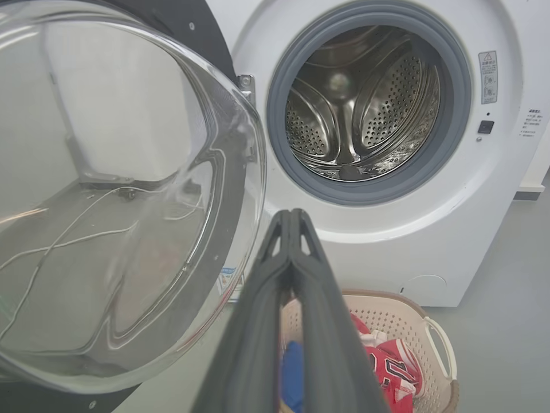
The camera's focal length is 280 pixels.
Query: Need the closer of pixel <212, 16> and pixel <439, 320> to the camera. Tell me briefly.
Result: Pixel <212, 16>, it seems.
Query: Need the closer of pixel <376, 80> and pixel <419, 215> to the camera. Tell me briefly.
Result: Pixel <419, 215>, it seems.
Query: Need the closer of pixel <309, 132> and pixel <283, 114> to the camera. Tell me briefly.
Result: Pixel <283, 114>, it seems.
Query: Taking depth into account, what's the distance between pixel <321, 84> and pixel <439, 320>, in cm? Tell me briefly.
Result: Somewhere around 70.2cm.
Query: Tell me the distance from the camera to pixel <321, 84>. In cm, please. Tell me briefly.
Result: 77.9cm, roughly.
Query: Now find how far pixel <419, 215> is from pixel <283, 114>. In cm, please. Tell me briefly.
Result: 33.6cm or so.
